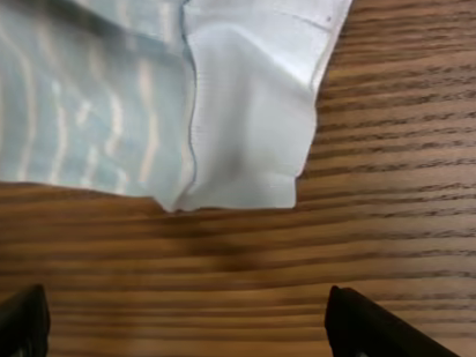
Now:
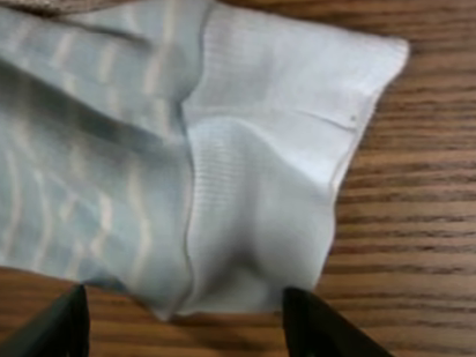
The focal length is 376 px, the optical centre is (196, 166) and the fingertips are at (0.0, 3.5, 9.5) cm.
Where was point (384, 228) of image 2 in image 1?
[341, 134]
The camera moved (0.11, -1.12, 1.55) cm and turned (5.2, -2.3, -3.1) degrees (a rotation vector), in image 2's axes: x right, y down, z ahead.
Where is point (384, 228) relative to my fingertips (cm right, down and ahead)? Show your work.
In image 1: (341, 134)
Lens distortion: small
Corrected for the turn = (341, 134) rotated by (-5.2, 2.3, 3.1) degrees = (359, 176)
Disparity in y = 176 - 228 = -52 px
Pixels from centre = 176 - 166 = 10 px
Depth = (focal length * move down - pixels from centre * move ahead) / disparity = (376 * (-1.12) - 10 * 1.55) / (-52) = (-421.12 - 15.5) / (-52) = -436.62 / (-52) = 8.4 cm
Right of the camera = (x - centre x) * depth / focal length = (384 - 196) * 8.4 / 376 = 4.2 cm
Down from the camera = (y - centre y) * depth / focal length = (228 - 166) * 8.4 / 376 = 1.4 cm
From the fingertips = (right, down, depth) - fingertips = (4.2, 1.4, 8.4) - (0.0, 3.5, 9.5) = (4.2, -2.1, -1.1) cm
Between the fingers? no
